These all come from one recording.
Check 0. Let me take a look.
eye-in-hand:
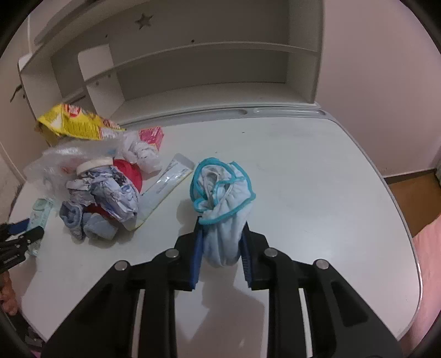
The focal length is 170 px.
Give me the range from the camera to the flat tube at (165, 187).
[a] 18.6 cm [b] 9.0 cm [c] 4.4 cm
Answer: a
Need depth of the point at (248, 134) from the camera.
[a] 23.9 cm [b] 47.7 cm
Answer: a
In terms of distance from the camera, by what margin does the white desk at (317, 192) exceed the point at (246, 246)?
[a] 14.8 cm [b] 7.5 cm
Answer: b
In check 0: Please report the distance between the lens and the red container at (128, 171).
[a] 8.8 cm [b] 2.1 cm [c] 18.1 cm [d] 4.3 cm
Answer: c
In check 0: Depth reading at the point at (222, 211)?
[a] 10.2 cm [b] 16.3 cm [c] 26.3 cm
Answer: a
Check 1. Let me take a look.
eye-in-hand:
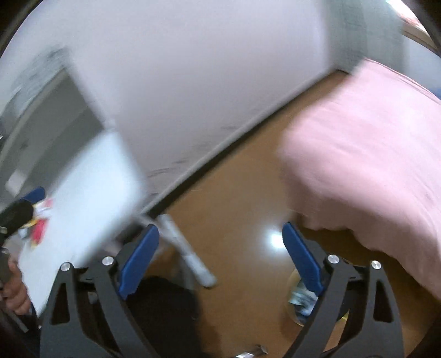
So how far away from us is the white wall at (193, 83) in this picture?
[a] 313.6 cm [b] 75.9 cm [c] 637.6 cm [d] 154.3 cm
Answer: b
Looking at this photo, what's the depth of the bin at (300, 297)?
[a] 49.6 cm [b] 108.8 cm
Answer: a
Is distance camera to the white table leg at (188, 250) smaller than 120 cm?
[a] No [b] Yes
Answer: b
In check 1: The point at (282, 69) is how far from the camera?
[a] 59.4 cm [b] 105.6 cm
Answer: b
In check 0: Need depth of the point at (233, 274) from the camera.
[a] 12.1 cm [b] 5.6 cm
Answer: a
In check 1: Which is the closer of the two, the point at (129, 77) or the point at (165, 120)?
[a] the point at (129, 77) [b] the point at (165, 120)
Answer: a
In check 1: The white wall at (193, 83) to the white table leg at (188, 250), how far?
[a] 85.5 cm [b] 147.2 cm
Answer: a
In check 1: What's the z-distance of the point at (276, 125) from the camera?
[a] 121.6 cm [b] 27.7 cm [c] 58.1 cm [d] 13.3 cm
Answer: a
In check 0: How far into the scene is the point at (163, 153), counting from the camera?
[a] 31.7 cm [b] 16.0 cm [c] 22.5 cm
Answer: c
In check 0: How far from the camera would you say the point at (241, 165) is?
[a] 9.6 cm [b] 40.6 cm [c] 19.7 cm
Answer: c
